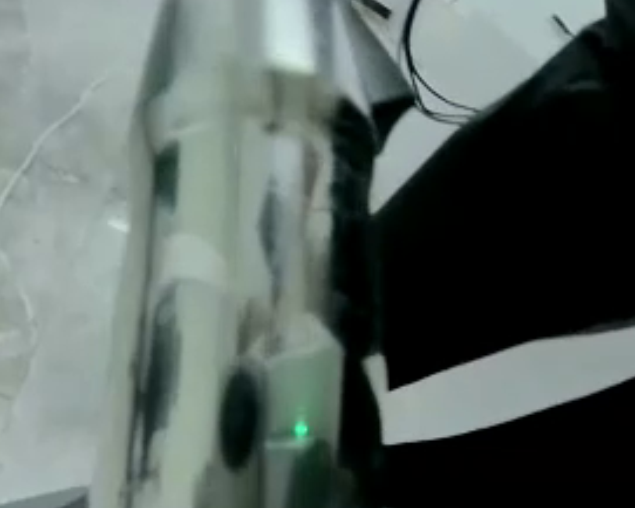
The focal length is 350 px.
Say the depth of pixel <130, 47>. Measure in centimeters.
It's 86.5 centimeters away.
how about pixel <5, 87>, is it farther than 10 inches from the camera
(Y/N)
Y
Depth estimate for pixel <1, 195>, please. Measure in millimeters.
I'd say 440 millimeters.
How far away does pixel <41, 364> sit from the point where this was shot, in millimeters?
Close to 362 millimeters.
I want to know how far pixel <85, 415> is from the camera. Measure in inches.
Estimated at 14.7 inches.
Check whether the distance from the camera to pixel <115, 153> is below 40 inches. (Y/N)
Y
